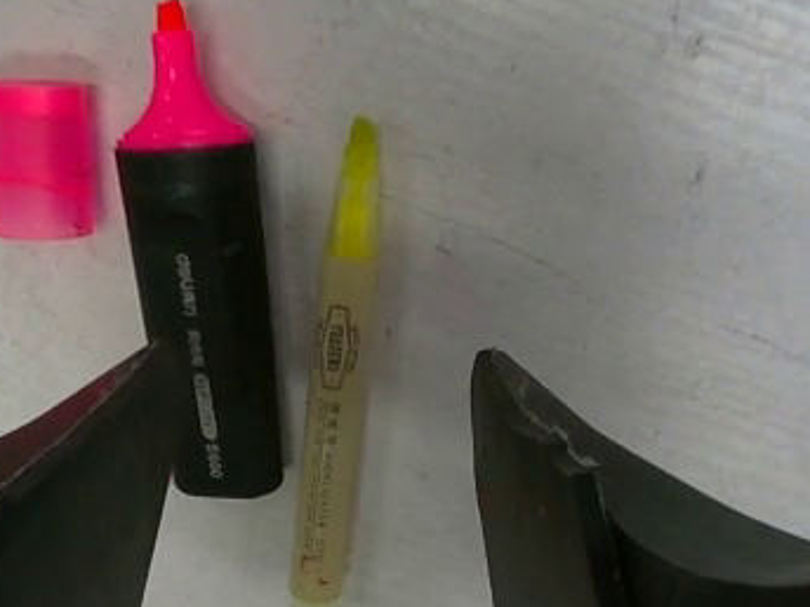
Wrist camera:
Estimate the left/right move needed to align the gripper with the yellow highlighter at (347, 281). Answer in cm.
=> Right 0.3 centimeters
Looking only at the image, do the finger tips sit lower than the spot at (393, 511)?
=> No
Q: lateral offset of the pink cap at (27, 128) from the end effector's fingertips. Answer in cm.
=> Left 5.9 centimeters
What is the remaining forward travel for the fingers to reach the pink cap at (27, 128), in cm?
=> Around 5.2 centimeters
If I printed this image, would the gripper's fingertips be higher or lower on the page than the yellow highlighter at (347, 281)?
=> Lower
